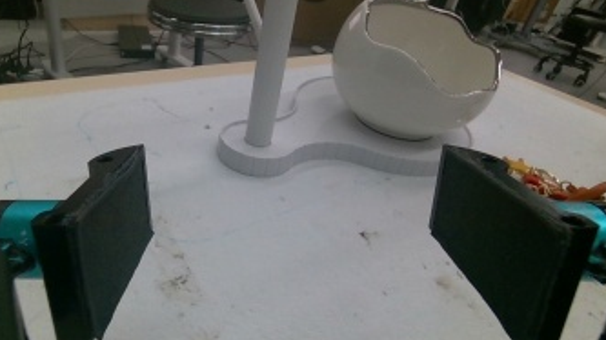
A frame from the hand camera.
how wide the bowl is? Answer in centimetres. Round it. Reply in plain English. The bowl: about 13 cm.
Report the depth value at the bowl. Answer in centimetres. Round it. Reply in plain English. That's 28 cm.
